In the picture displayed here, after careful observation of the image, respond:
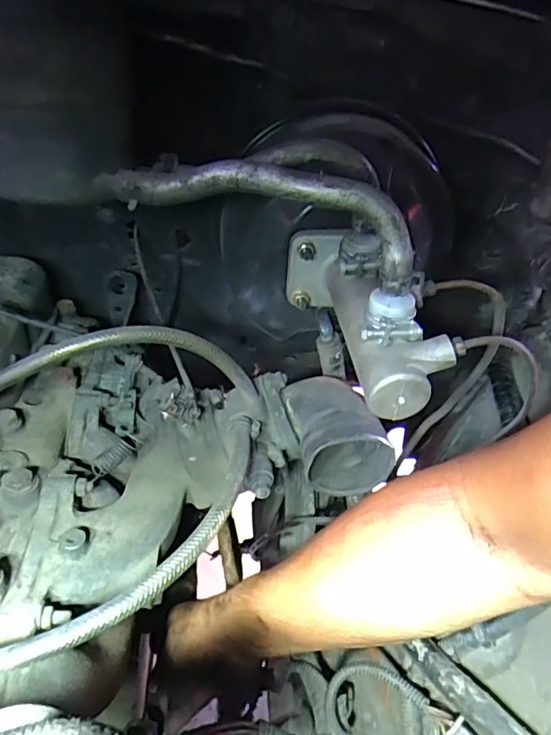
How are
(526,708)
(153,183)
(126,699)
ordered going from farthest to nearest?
(126,699), (526,708), (153,183)

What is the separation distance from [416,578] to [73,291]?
1.696 ft

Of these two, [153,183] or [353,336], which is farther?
[353,336]

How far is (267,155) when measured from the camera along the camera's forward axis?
316 millimetres

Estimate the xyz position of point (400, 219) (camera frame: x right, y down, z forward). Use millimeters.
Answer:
(68, -80, 286)

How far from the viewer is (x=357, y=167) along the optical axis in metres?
0.330

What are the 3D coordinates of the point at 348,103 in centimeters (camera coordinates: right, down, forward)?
(5.6, -20.3, 40.6)

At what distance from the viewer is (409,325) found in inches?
12.39

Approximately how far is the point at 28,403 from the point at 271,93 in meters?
0.332

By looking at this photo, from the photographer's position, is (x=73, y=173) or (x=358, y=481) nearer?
(x=73, y=173)

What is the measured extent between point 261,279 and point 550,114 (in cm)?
29.8

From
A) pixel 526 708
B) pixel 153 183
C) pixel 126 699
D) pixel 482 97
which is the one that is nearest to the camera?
pixel 153 183

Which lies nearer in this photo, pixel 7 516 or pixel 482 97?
pixel 7 516

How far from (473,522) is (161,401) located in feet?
0.801

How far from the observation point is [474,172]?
1.612 ft

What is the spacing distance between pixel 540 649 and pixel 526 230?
0.332 meters

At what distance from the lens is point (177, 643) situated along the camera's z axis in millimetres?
457

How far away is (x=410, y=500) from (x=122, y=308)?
1.371 ft

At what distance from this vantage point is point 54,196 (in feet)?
1.030

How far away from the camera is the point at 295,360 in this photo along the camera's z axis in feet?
2.414

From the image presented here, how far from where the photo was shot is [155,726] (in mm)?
489

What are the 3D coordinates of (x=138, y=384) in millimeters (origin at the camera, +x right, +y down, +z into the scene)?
(-135, 17, 520)

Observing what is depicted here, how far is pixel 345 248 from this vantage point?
37.8cm
